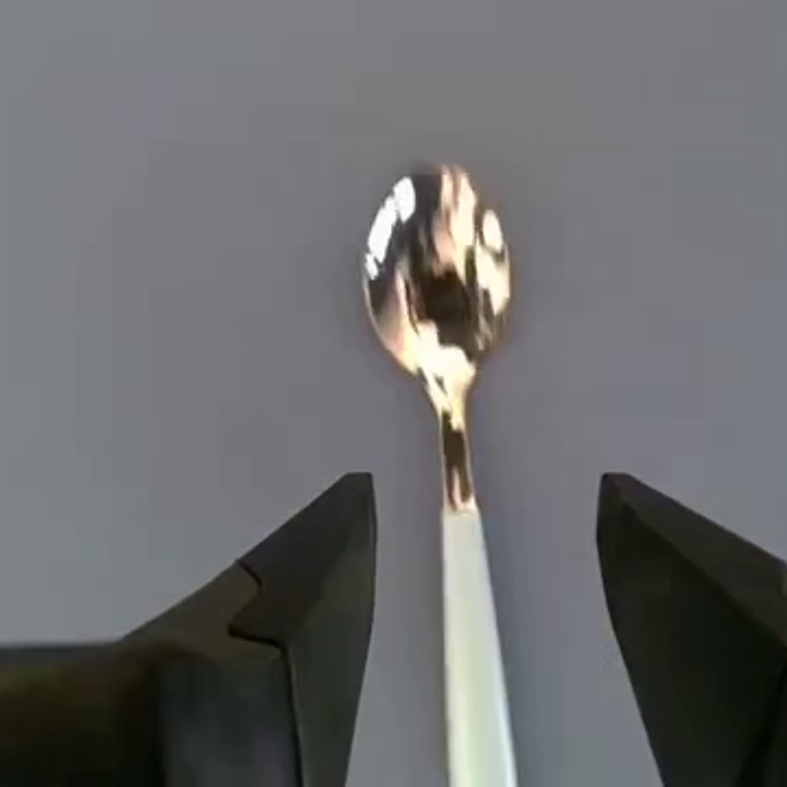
Straight-line distance, gripper fingertips to the handle at <466, 635>? Give it in m. 0.07 meters
Determine the vertical component, in the gripper camera image, of the shiny silver spoon at <440, 267>'s offset from the gripper's pointing line. Give it in m. Up by 0.03 meters
How far ahead, along the approach direction, is the shiny silver spoon at <440, 267> from the gripper fingers? Give it in m. 0.06 meters
